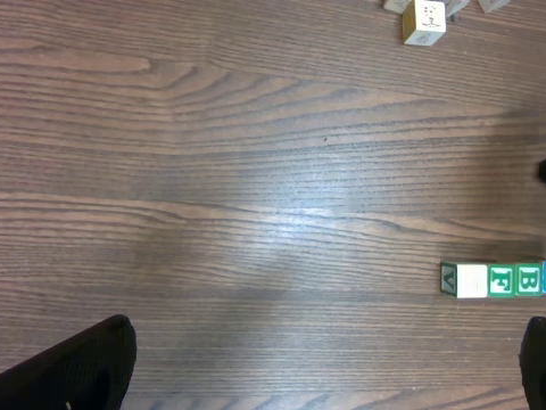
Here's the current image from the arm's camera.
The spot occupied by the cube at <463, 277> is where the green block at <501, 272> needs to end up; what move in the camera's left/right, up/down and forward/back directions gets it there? Left 3.8 cm, down 0.3 cm, back 0.8 cm.
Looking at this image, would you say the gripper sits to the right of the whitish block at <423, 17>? No.
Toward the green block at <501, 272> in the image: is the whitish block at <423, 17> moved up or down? Down.
